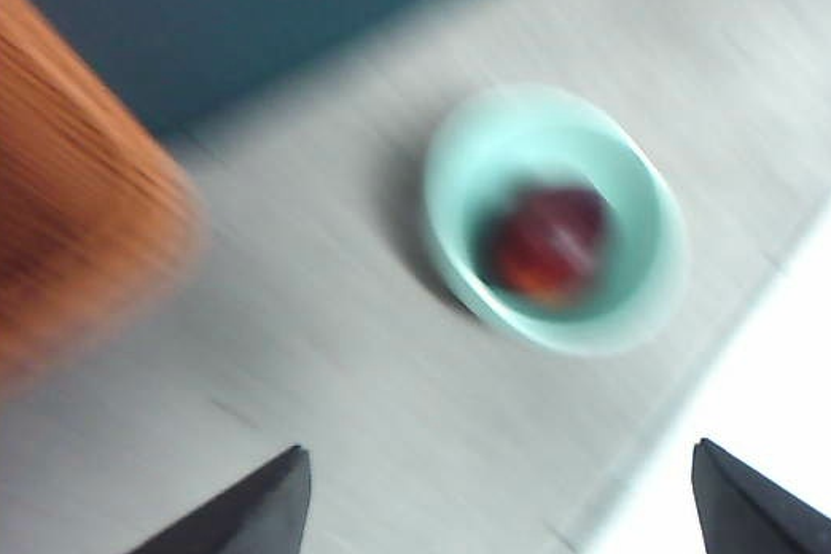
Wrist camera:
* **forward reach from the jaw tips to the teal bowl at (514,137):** 28.0 cm
